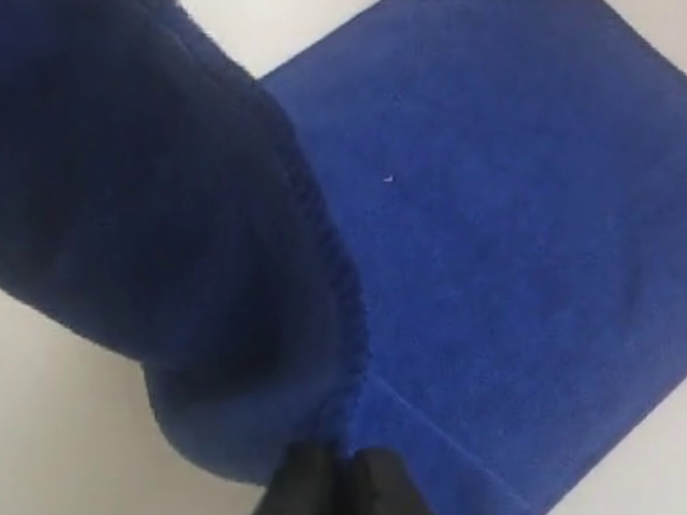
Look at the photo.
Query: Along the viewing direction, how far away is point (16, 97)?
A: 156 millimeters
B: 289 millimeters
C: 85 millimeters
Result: A
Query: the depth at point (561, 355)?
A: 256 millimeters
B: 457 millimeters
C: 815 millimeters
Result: B
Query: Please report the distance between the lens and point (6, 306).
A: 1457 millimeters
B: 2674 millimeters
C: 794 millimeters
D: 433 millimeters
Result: D
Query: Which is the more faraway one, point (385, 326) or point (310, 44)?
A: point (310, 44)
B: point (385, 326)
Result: A
